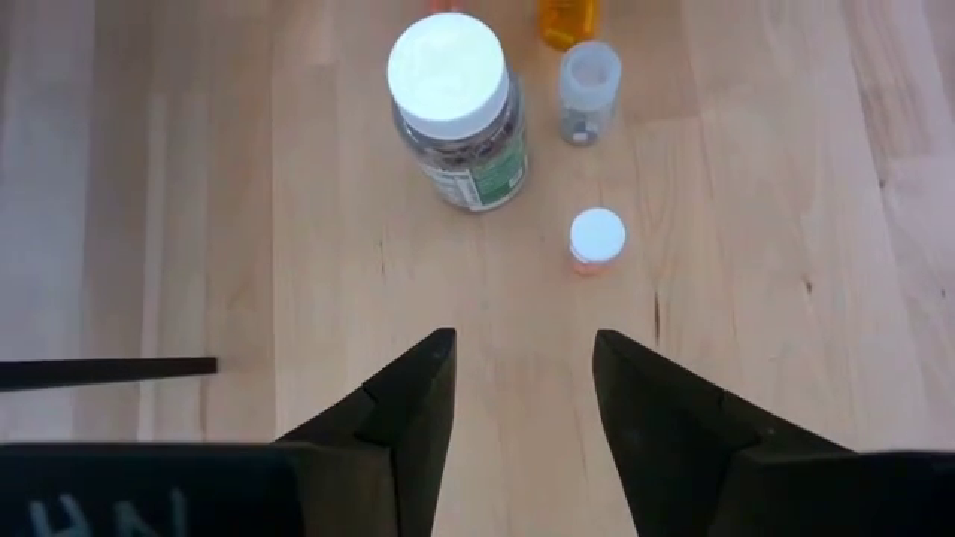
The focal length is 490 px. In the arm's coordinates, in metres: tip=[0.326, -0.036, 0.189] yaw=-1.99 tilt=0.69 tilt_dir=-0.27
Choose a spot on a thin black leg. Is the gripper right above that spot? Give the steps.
Thin black leg: at (24, 375)
Where the gripper would land: (539, 408)
Error right in the image: about -0.201 m
Error up in the image: about 0.006 m
Image right, in the arm's axes = (cos(yaw), sin(yaw)) = (cos(-1.99), sin(-1.99)) = (-0.407, -0.913)
Image up, in the arm's axes = (-sin(yaw), cos(yaw)) = (0.913, -0.407)
Move = error right * image right + error up * image up = -0.201 * (-0.407, -0.913) + 0.006 * (0.913, -0.407) = (0.087, 0.181) m
Target = tip + move = (0.326, -0.036) + (0.087, 0.181) = (0.413, 0.145) m
Length of the move = sqrt(0.087^2 + 0.181^2) = 0.201 m
Lined up (within 0.02 m)? 0.201 >= 0.02, so no
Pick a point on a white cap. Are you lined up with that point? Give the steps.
White cap: at (449, 81)
Where the gripper would land: (539, 408)
Error right in the image: about -0.030 m
Error up in the image: about 0.121 m
Image right, in the arm's axes = (cos(yaw), sin(yaw)) = (cos(-1.99), sin(-1.99)) = (-0.407, -0.913)
Image up, in the arm's axes = (-sin(yaw), cos(yaw)) = (0.913, -0.407)
Move = error right * image right + error up * image up = -0.030 * (-0.407, -0.913) + 0.121 * (0.913, -0.407) = (0.123, -0.022) m
Target = tip + move = (0.326, -0.036) + (0.123, -0.022) = (0.449, -0.058) m
Length of the move = sqrt(0.123^2 + (-0.022)^2) = 0.125 m
Lined up (within 0.02 m)? 0.125 >= 0.02, so no
